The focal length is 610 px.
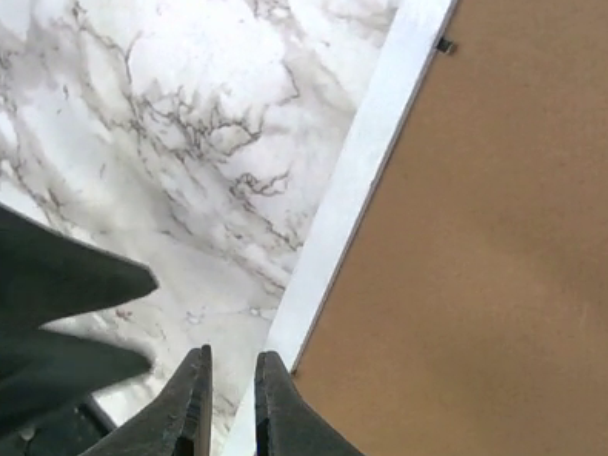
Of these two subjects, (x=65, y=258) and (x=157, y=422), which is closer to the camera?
(x=157, y=422)

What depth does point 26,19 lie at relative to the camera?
0.367m

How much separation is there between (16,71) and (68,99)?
0.054 meters

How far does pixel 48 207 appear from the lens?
385 millimetres

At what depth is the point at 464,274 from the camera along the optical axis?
0.225m

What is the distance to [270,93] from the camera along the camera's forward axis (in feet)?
0.925

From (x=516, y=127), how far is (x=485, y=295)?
0.194 feet

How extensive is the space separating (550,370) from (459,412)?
0.039 m

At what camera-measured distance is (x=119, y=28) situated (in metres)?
0.326

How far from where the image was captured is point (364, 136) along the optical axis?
0.233 meters

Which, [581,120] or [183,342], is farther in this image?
[183,342]

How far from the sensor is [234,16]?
0.286 m

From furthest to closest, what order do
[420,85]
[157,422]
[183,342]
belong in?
[183,342], [420,85], [157,422]

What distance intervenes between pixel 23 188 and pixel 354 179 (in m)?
0.261

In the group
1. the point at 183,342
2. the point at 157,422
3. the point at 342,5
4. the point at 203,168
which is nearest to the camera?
the point at 157,422

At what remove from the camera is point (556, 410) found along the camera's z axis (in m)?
0.214

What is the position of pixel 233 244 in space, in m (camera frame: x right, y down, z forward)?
(-0.036, 0.009, 0.306)

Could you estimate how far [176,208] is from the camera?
1.064 ft

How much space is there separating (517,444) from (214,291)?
16.6 cm

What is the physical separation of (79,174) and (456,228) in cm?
23.9

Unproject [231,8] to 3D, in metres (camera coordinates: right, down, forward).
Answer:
(-0.034, -0.101, 0.286)

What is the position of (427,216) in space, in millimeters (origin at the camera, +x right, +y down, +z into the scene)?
(45, -4, 228)
